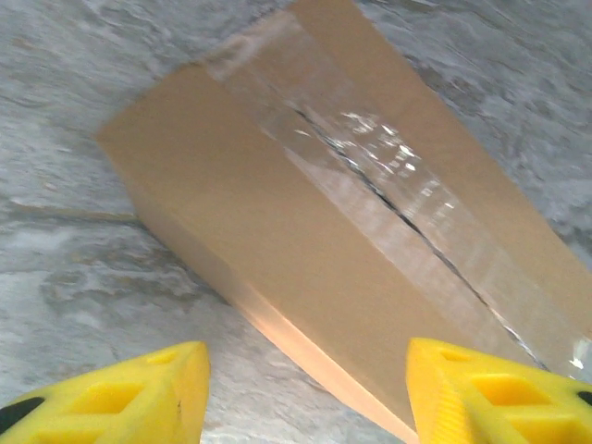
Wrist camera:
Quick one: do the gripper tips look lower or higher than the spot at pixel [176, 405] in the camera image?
Higher.
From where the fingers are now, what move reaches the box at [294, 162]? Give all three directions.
0.5 cm left, 2.9 cm up and 7.7 cm forward.
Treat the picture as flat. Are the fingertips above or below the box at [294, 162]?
Below.
